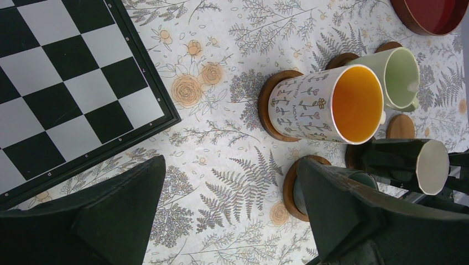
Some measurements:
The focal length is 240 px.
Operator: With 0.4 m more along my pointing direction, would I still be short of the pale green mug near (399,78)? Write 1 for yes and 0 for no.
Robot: 0
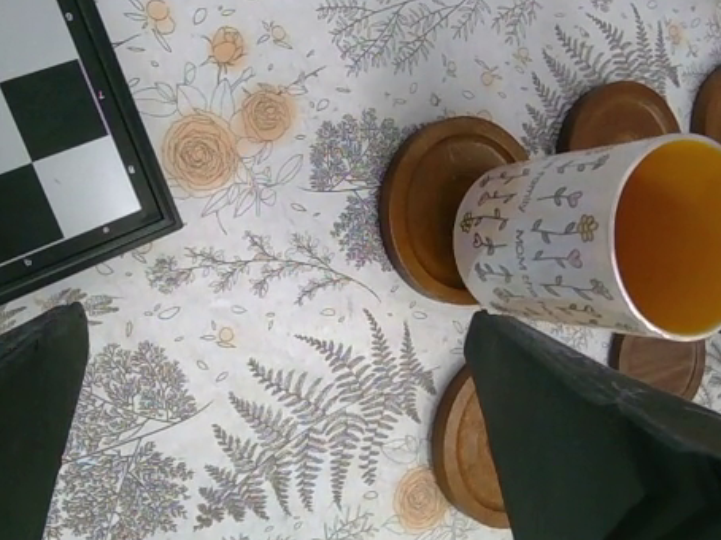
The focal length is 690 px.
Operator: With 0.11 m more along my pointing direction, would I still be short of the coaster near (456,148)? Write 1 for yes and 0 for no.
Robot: 1
